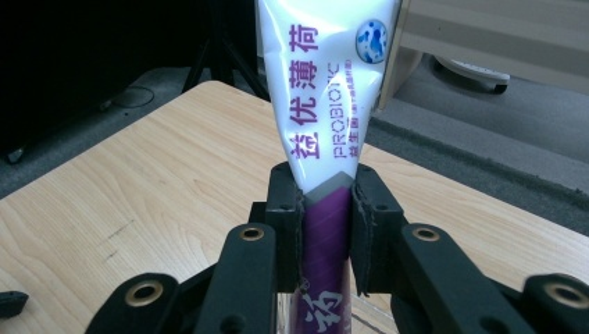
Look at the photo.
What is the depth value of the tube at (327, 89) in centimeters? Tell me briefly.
The estimated depth of the tube at (327, 89) from the camera is 8.2 cm.
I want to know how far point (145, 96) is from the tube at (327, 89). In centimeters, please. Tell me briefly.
The 3D distance between point (145, 96) and the tube at (327, 89) comes to 161.2 cm.
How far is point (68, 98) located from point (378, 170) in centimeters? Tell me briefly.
Point (68, 98) and point (378, 170) sit about 132.3 cm from each other.
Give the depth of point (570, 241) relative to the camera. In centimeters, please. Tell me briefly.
Point (570, 241) has a depth from the camera of 31.2 cm.
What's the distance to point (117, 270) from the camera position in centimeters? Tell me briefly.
The camera sees point (117, 270) at a depth of 28.9 cm.
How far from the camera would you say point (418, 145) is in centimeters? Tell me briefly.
Point (418, 145) has a depth from the camera of 129.7 cm.
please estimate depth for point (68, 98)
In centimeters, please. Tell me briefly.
Point (68, 98) is at a depth of 119.4 cm.
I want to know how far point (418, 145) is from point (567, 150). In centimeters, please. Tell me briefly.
Measured in 3D, the distance from point (418, 145) to point (567, 150) is 59.7 cm.
